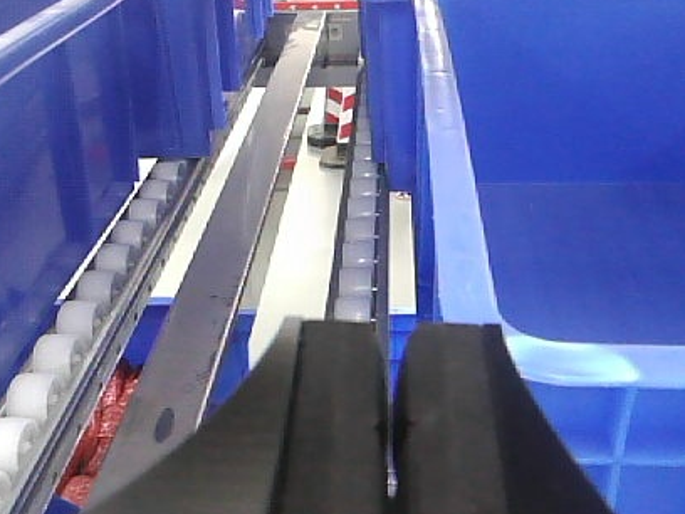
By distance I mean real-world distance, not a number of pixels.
The vector from the spot at pixel x=600, y=338 to the spot at pixel x=392, y=126 has a length of 0.234 meters.
The spot at pixel x=232, y=93 has a depth from the camera of 0.808 meters.
A straight line from the spot at pixel x=439, y=325 to the spot at pixel x=225, y=230 would be 0.513 meters long.
